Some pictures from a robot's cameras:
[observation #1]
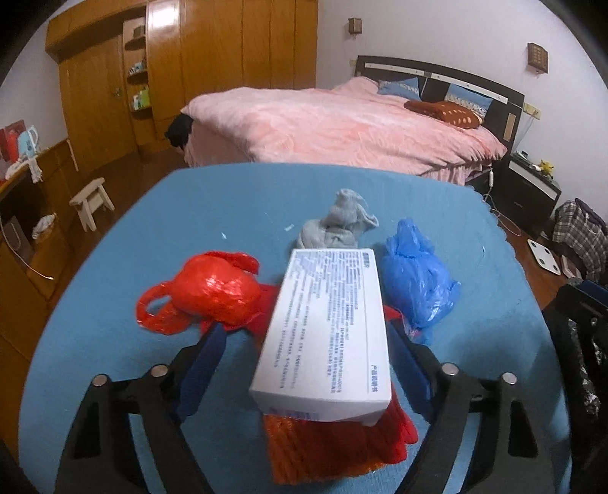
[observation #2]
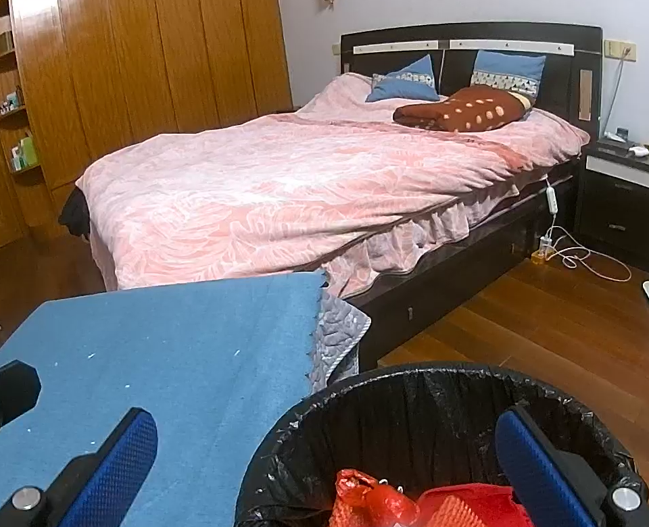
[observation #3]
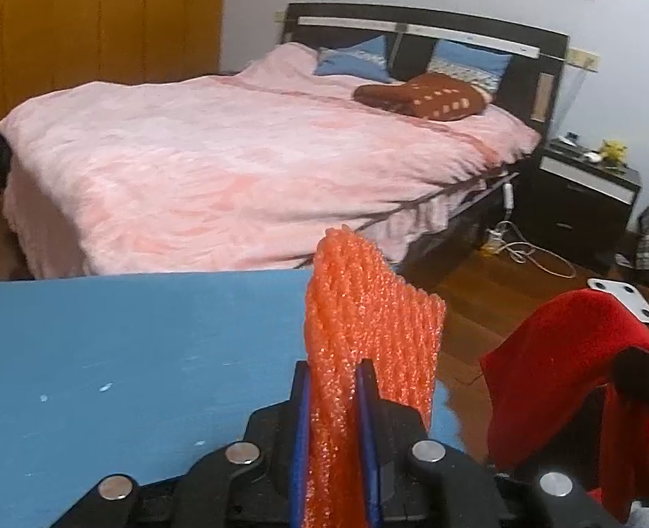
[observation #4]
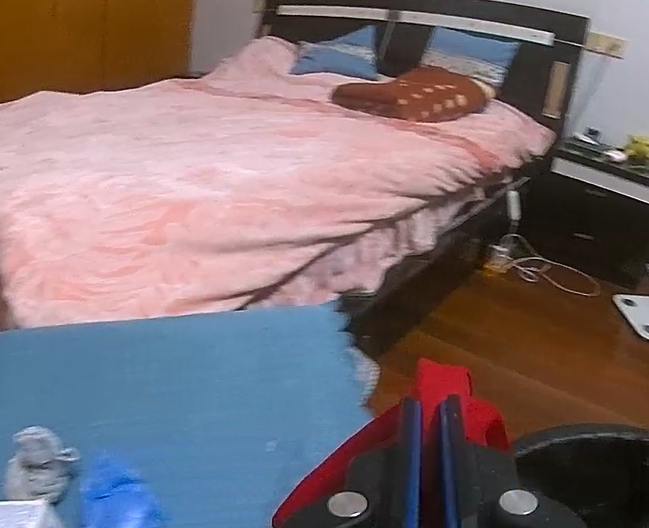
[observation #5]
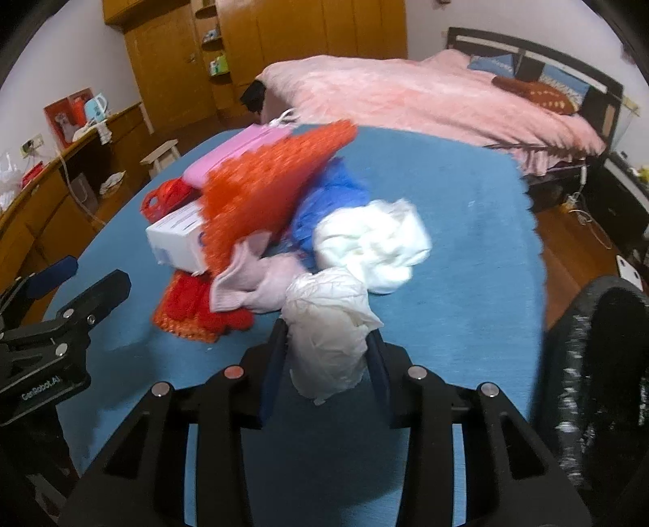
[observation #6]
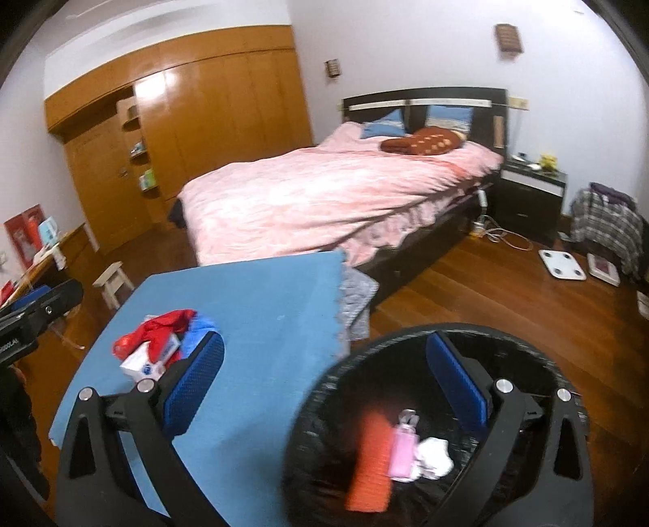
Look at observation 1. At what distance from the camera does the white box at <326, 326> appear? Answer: 4.0 in
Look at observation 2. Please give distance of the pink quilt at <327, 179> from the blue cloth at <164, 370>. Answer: 27.7 in
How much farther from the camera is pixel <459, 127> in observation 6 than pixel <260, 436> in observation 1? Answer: 52.8 in
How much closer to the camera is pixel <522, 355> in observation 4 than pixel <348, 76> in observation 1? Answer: 39.9 in
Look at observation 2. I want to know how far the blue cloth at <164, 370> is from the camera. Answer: 19.7 in
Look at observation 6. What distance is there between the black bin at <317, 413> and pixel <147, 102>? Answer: 133.3 in
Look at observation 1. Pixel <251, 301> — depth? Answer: 5.4 in
